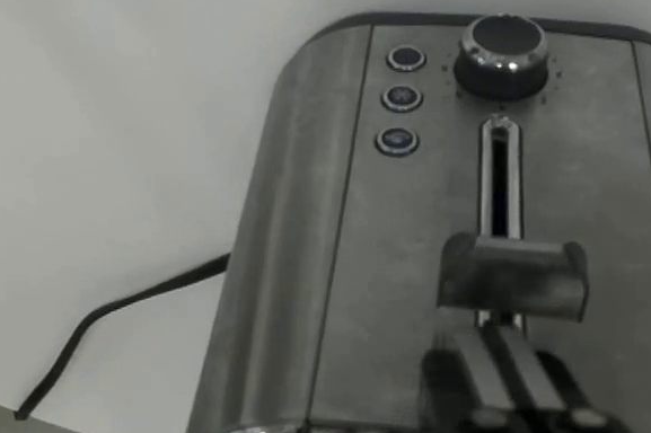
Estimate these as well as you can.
The real width of the knob at pixel column 499, row 69 is roughly 2.6 centimetres.
The range from the camera to the knob at pixel column 499, row 69 is 24.1 centimetres.
